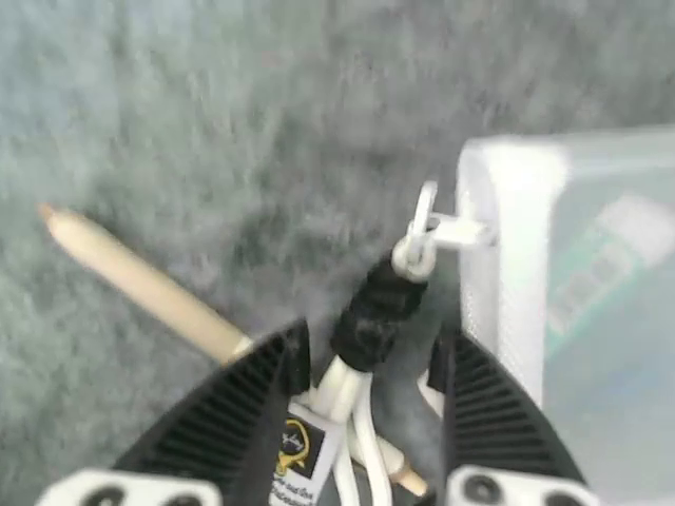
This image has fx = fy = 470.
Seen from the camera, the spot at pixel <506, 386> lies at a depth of 10cm.
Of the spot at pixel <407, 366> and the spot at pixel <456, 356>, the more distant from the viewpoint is the spot at pixel <407, 366>.
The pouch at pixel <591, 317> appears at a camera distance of 15cm.
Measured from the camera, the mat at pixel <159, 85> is 13cm away.
